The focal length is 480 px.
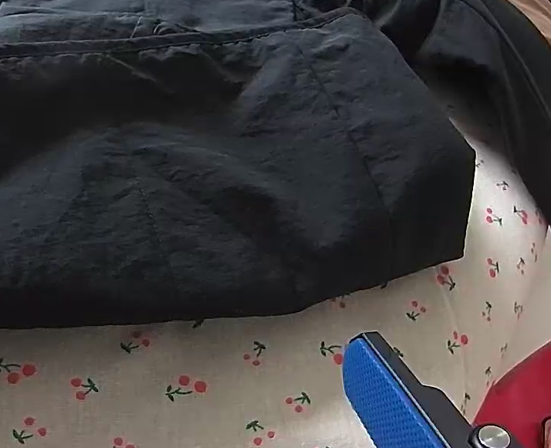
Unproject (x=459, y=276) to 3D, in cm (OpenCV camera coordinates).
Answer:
(11.6, 3.3, 27.9)

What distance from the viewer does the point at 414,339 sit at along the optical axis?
24.6 centimetres

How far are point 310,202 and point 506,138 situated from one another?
228 millimetres

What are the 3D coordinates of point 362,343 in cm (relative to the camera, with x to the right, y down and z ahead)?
(2.2, 2.9, 11.3)

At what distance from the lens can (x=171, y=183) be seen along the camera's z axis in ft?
0.66

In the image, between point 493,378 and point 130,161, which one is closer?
point 130,161

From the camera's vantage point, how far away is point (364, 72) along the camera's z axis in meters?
0.25

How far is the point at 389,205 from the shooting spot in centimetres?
22.1

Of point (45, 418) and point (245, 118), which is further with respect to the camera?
point (245, 118)

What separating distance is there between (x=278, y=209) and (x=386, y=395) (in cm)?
12.3

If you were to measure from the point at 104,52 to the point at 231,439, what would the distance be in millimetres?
189

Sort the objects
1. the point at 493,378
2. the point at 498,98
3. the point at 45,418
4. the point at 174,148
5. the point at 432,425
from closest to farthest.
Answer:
the point at 432,425
the point at 45,418
the point at 174,148
the point at 493,378
the point at 498,98

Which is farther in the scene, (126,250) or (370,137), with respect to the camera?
(370,137)

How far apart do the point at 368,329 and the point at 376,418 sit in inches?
5.52

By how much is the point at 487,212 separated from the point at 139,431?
266 millimetres

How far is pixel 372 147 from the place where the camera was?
22.8cm

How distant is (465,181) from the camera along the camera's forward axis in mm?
239

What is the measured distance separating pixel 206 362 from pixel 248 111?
0.12 m

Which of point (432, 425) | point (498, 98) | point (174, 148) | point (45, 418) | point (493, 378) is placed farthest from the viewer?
point (498, 98)

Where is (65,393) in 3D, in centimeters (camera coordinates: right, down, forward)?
(-8.4, 7.3, 17.7)

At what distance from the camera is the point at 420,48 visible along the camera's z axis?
35.1cm

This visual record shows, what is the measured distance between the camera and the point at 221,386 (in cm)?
20.1

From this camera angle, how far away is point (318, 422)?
20.4 centimetres
